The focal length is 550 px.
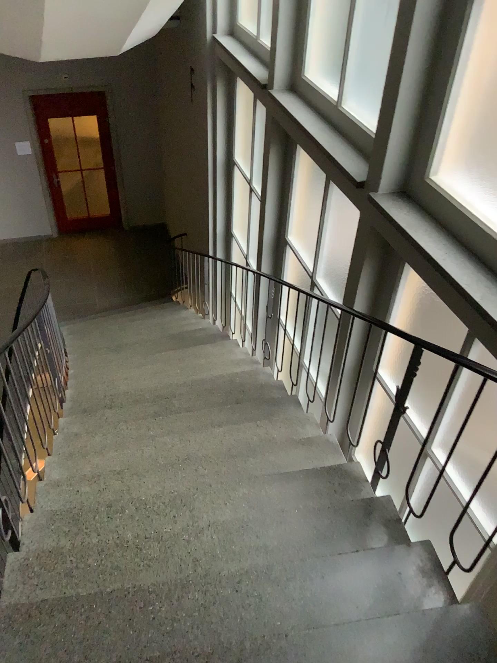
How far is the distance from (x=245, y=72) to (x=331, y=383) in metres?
2.86

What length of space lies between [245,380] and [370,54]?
2.40m

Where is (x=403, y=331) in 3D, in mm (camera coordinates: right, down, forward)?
(871, 39, 3068)

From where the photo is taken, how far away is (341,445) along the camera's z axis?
309 centimetres

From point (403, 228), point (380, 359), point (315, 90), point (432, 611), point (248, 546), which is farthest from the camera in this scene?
point (315, 90)

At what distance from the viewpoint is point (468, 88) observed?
2.31 meters

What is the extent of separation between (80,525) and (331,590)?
3.70ft

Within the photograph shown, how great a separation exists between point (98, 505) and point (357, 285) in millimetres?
1786

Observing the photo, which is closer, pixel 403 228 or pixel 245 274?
pixel 403 228

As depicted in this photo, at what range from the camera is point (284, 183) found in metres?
4.38

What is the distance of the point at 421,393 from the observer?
287 centimetres

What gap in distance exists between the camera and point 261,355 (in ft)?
15.1

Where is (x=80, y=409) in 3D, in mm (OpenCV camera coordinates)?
(-1188, 602, 3910)

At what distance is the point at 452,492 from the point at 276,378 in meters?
2.09

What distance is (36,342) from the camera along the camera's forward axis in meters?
2.94

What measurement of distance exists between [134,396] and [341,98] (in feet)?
8.16

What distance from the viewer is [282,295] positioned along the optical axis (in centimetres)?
424

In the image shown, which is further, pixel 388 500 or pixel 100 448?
pixel 100 448

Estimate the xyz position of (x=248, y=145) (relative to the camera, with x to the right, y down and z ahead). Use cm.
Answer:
(1, -156, 478)

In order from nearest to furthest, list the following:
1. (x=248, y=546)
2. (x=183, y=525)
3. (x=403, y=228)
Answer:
(x=248, y=546), (x=183, y=525), (x=403, y=228)

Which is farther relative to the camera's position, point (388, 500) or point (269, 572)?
point (388, 500)

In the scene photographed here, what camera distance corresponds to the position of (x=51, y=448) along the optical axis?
330cm

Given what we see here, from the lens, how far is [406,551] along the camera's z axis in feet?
6.83
